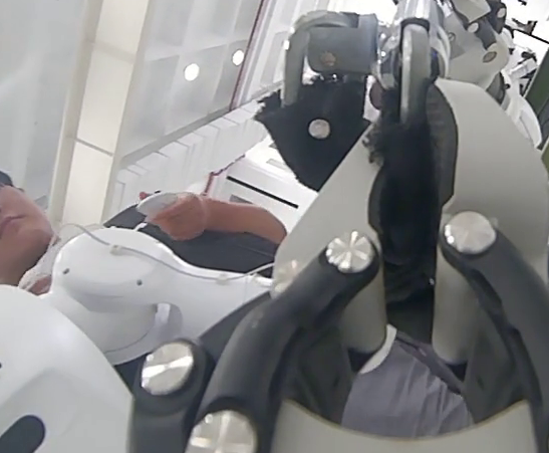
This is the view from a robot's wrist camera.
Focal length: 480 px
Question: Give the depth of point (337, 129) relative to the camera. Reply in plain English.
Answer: The depth of point (337, 129) is 15.0 centimeters.

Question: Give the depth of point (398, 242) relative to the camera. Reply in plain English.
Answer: The depth of point (398, 242) is 11.8 centimeters.

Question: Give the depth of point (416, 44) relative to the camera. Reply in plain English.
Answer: The depth of point (416, 44) is 11.4 centimeters.

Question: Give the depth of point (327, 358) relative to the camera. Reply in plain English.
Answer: The depth of point (327, 358) is 8.7 centimeters.

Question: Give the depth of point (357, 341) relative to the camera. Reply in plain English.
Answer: The depth of point (357, 341) is 9.3 centimeters.

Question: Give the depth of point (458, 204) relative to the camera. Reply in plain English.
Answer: The depth of point (458, 204) is 9.5 centimeters.

